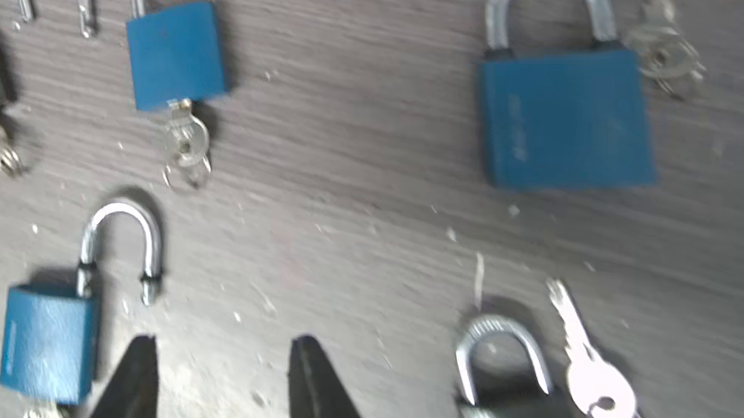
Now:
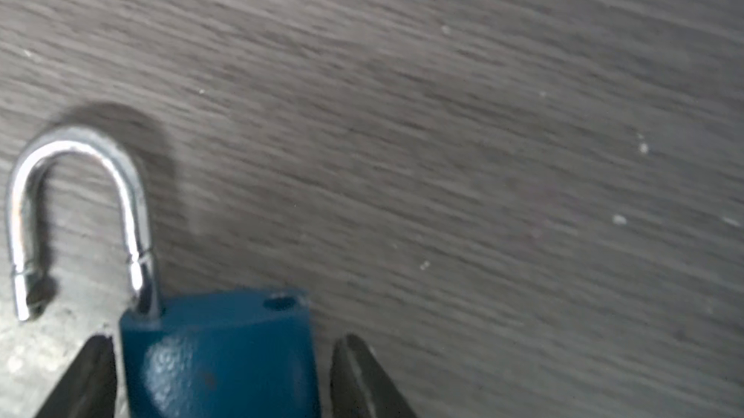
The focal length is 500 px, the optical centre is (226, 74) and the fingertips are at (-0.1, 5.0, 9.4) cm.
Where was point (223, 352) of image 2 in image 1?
[173, 21]
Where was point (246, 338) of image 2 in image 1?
[184, 14]
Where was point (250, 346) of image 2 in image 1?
[186, 17]
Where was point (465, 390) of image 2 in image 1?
[304, 52]
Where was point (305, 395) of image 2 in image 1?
[208, 37]
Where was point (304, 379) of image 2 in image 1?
[214, 32]
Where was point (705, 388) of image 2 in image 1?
[434, 35]
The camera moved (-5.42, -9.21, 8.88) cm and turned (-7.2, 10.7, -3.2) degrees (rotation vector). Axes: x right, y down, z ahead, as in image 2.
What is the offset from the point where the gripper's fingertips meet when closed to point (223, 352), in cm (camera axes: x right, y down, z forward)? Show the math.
Same point in image 1: (173, 21)
Lens distortion: small
Corrected for the turn = (173, 21) rotated by (7.2, -10.7, 3.2) degrees = (78, -53)
Parallax in y = -53 − 352 = -405 px
Pixels from centre = -53 − 74 = -127 px
Depth = (focal length × move down − pixels from centre × move ahead) / parallax = (500 × (-9.21) − (-127) × 8.88) / (-405) = (-4605 − (-1127.76)) / (-405) = -3477.24 / (-405) = 8.6 cm
Right of the camera ≈ 0.0 cm
Down from the camera ≈ 4.5 cm
From the fingertips = (right, down, depth) − fingertips = (0.0, 4.5, 8.6) − (-0.1, 5.0, 9.4) = (0.1, -0.5, -0.8) cm
Is that point where the fingertips would close? yes
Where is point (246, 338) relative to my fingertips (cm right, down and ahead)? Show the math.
Same point in image 1: (184, 14)
Lens distortion: small
Corrected for the turn = (184, 14) rotated by (7.2, -10.7, 3.2) degrees = (91, -60)
Parallax in y = -60 − 338 = -398 px
Pixels from centre = -60 − 74 = -134 px
Depth = (focal length × move down − pixels from centre × move ahead) / parallax = (500 × (-9.21) − (-134) × 8.88) / (-398) = (-4605 − (-1189.92)) / (-398) = -3415.08 / (-398) = 8.6 cm
Right of the camera ≈ 0.3 cm
Down from the camera ≈ 4.2 cm
From the fingertips = (right, down, depth) − fingertips = (0.3, 4.2, 8.6) − (-0.1, 5.0, 9.4) = (0.4, -0.8, -0.8) cm
Is that point where the fingertips would close? maybe
